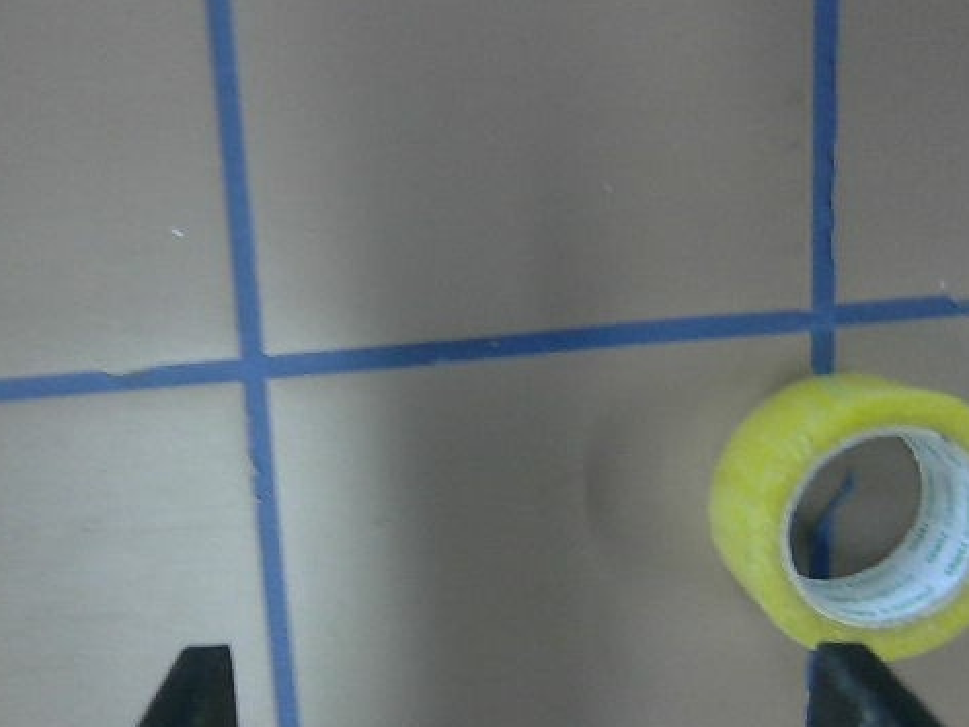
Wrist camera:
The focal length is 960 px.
How much distance separates the camera from the tape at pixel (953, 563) in cm? Digits only.
38.7

The tape, left of the hand or right of it?
right

